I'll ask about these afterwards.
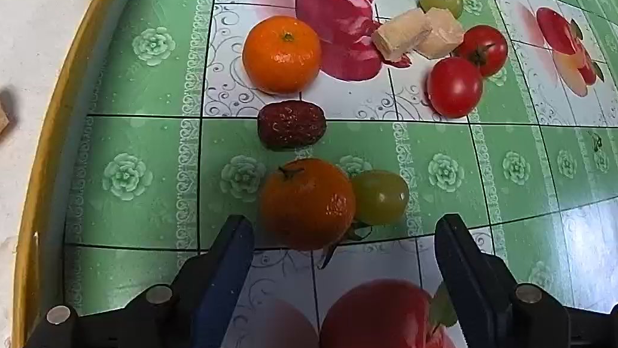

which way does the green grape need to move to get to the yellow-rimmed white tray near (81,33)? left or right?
Left.

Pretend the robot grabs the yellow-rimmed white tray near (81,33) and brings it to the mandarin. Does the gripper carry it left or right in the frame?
Right.

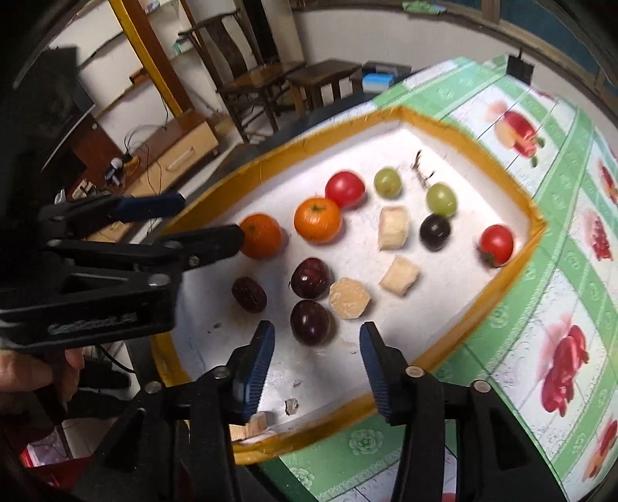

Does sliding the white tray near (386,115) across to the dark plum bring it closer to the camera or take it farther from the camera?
Closer.

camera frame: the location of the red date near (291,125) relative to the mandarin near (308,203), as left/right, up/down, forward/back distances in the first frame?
0.01 metres to the left, 0.03 metres up, 0.03 metres forward.

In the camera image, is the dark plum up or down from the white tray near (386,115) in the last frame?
Down.

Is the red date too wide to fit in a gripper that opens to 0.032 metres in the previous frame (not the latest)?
No.

